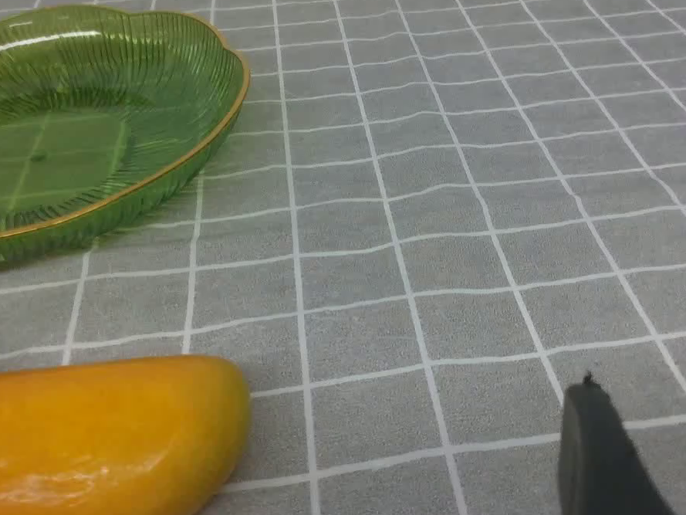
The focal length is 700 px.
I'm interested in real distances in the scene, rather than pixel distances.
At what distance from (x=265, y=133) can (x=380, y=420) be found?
0.225 meters

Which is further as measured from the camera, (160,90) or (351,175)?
(160,90)

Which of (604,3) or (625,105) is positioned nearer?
(625,105)

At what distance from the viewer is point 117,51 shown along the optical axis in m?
0.469

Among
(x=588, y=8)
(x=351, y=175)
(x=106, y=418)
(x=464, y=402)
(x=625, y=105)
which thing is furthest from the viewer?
(x=588, y=8)

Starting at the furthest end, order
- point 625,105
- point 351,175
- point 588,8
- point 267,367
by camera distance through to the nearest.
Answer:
1. point 588,8
2. point 625,105
3. point 351,175
4. point 267,367

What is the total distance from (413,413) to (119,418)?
4.13 inches

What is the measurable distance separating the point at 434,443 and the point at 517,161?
19.5cm

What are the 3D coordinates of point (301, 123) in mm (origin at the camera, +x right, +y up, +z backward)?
(-25, 82, -433)

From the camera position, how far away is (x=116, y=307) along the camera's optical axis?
0.316 meters

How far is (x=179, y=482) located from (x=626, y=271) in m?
0.214

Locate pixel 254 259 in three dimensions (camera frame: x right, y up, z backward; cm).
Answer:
(-4.2, -0.1, -33.6)

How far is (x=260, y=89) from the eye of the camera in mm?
472

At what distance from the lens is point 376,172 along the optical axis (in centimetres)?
38.7

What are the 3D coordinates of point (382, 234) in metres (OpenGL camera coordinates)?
(0.019, 0.011, -0.343)

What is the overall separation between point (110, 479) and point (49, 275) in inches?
6.56

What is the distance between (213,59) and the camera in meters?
0.428

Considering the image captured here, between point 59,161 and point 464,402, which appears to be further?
point 59,161

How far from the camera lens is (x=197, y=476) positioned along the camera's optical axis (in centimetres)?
20.8

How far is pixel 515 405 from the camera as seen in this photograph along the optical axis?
258 mm

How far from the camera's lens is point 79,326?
0.309 metres

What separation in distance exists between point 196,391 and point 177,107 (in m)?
0.269

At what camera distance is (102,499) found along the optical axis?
193 mm
